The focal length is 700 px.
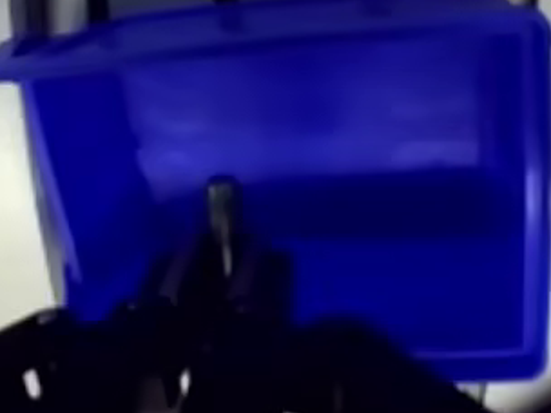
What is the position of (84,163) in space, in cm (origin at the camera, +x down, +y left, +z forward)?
(-1.5, 6.9, 24.3)

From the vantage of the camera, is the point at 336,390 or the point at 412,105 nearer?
the point at 336,390

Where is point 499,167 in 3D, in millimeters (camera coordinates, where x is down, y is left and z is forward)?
(-13, -77, 231)

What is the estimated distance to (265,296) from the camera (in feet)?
0.471

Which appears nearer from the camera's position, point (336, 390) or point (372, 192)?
point (336, 390)

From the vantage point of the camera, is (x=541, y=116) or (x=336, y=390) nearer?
(x=336, y=390)

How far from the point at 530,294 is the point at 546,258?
1.4 cm

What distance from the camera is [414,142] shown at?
23.6 centimetres

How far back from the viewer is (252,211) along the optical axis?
26.1cm

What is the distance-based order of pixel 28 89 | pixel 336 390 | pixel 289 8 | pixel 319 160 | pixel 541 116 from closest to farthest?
pixel 336 390 → pixel 541 116 → pixel 289 8 → pixel 28 89 → pixel 319 160

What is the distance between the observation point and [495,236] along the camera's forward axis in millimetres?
237

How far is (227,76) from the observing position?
240 mm

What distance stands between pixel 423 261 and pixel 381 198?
0.029m

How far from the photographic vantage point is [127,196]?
261mm

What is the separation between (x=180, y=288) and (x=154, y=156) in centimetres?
12.2

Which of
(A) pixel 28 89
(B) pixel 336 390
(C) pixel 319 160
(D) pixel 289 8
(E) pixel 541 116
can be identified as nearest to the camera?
(B) pixel 336 390

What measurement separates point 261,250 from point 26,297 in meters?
0.170

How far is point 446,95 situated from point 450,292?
66 mm

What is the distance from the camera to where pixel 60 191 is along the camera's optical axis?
0.237 metres

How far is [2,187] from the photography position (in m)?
0.273

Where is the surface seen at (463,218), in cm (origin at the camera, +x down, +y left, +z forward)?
(0.4, -6.7, 24.2)

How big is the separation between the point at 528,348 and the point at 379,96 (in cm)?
9.8

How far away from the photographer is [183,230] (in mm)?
272
